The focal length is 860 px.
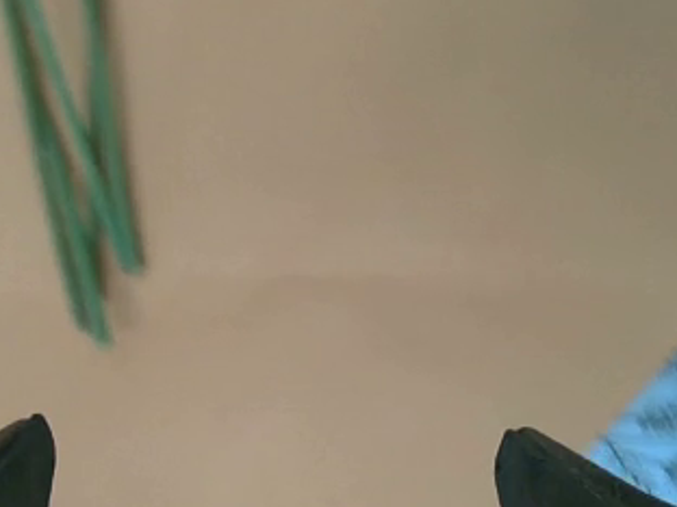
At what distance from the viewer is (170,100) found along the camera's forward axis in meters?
0.307

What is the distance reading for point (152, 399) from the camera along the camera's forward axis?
12.35 inches

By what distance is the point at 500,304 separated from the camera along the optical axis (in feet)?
0.867

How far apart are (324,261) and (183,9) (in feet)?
0.336

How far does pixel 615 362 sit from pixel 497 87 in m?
0.088

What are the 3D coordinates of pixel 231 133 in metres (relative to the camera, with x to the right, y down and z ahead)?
(-0.037, -0.041, 0.298)

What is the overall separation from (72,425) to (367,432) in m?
0.125

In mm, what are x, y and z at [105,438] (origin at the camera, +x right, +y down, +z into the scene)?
(-91, 72, 323)

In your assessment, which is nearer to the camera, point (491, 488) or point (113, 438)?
point (491, 488)

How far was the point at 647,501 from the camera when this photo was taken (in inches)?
4.18

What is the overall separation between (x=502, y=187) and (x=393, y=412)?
0.080 metres

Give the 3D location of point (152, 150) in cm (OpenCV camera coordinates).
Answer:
(-6.7, -3.7, 31.0)

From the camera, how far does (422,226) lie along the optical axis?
27.3 cm

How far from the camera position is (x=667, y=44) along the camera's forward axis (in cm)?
24.6

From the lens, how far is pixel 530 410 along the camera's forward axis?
10.30 inches

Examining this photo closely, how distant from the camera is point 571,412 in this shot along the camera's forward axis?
257 mm

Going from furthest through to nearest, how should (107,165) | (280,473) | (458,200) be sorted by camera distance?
(107,165), (280,473), (458,200)

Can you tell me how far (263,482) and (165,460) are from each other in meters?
0.041

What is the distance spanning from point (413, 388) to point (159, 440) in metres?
0.102

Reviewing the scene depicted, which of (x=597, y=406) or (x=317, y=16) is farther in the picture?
(x=317, y=16)

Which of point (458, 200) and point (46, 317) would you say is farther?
point (46, 317)

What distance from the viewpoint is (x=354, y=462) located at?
0.930 ft

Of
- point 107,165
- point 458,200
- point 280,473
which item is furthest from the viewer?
point 107,165
